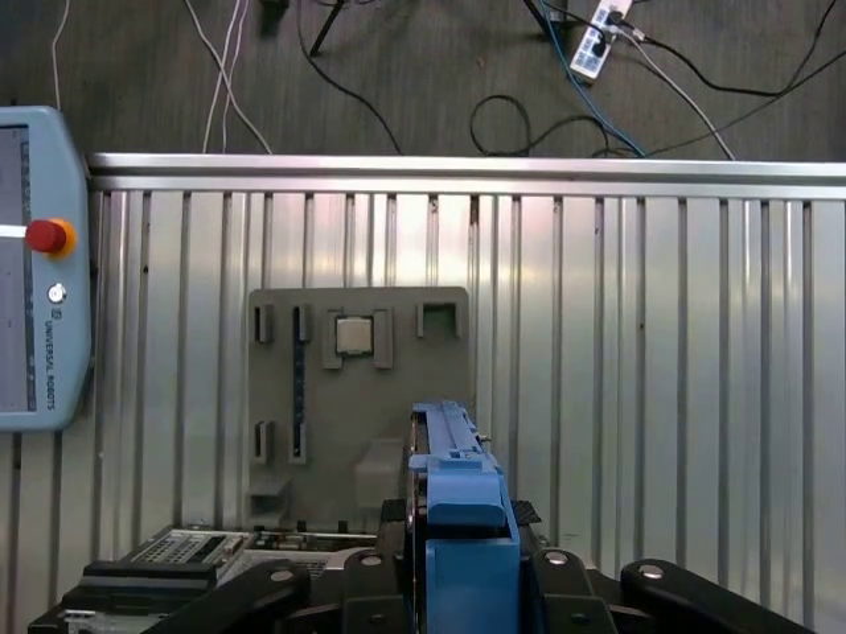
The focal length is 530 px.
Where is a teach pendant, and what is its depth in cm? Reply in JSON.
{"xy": [32, 278], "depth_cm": 47.0}
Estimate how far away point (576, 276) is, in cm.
50.3
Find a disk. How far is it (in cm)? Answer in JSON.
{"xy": [463, 502], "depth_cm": 12.5}
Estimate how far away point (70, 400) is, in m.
0.47
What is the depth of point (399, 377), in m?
0.49
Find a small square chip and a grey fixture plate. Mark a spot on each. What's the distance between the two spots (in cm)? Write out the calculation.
Small square chip: at (353, 336), depth ~ 48.4 cm
Grey fixture plate: at (356, 395), depth ~ 49.0 cm
Difference in the image plane ~ 5.6 cm
Depth difference = 49.0 - 48.4 = 0.6 cm
Total distance = sqrt(difference in the image plane**2 + depth difference**2) = sqrt(5.6**2 + 0.6**2) = 5.6 cm
